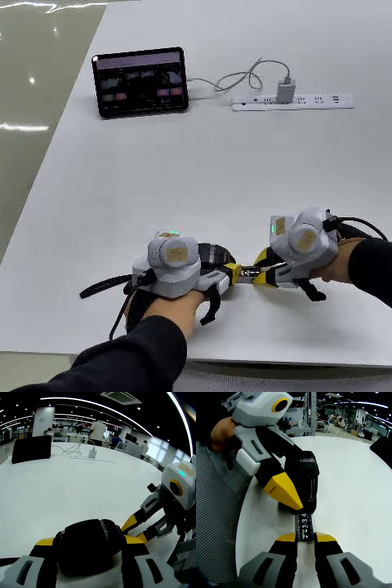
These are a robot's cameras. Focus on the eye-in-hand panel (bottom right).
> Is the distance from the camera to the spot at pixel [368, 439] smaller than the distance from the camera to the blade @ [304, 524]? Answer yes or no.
no
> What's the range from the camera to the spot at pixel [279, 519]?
0.144 m
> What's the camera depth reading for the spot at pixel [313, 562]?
0.091 m
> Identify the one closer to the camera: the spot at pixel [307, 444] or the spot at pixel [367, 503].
the spot at pixel [367, 503]
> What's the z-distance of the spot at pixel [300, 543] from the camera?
0.114 m
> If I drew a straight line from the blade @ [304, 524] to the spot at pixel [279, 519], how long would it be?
0.051 m
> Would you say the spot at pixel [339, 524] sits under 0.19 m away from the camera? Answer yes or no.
yes
